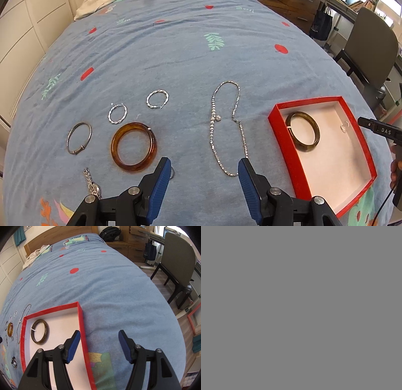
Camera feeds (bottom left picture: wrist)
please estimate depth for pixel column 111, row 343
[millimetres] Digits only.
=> 144
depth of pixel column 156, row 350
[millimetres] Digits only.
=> 61
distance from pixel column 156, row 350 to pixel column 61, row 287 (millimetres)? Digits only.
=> 306
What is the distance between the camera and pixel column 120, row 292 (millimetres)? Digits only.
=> 209
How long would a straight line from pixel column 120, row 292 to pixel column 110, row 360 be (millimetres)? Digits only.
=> 173
